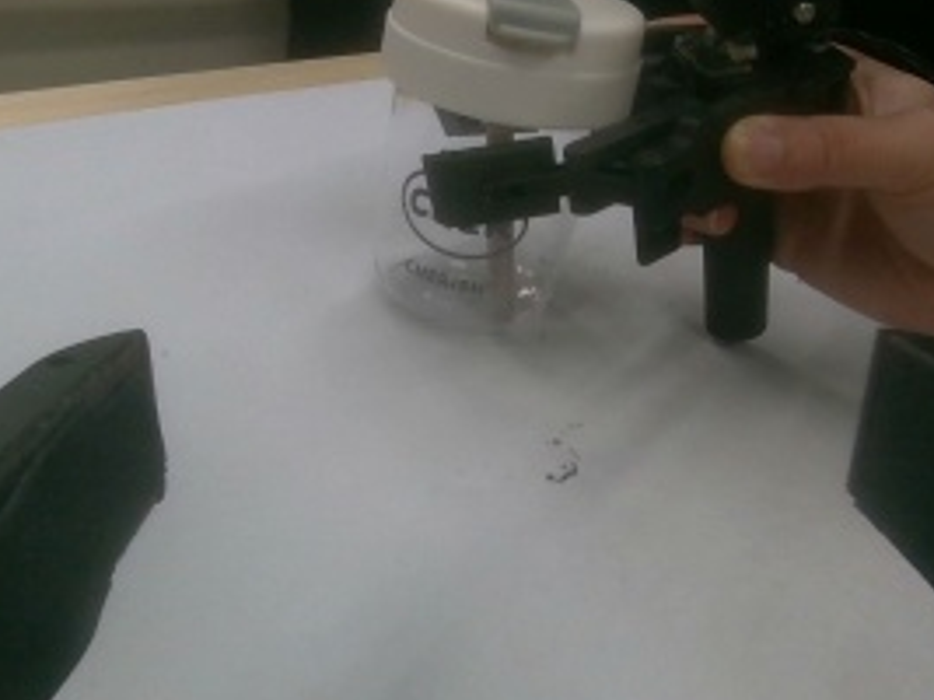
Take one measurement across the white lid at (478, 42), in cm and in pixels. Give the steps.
Physical size ≈ 7.8 cm
Edges: (385, 26), (640, 71)
Size in pixels = √((640 − 385)² + (71 − 26)²) = 259 px
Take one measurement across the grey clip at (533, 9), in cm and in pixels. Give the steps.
Physical size ≈ 2.6 cm
Edges: (486, 3), (580, 15)
Size in pixels = √((580 − 486)² + (15 − 3)²) = 95 px
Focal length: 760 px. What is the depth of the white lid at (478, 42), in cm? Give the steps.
Distance from the camera = focal length × physical size / size in pixels = 760 × 7.8 / 259 = 22.9 cm
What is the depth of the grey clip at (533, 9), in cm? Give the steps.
Distance from the camera = focal length × physical size / size in pixels = 760 × 2.6 / 95 = 20.8 cm
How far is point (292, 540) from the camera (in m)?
0.19
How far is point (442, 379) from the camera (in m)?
0.26
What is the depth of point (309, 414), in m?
0.23
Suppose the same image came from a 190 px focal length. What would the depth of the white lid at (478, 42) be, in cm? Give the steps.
Distance from the camera = focal length × physical size / size in pixels = 190 × 7.8 / 259 = 5.7 cm
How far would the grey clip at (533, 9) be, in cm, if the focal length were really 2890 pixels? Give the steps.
Distance from the camera = focal length × physical size / size in pixels = 2890 × 2.6 / 95 = 79.1 cm
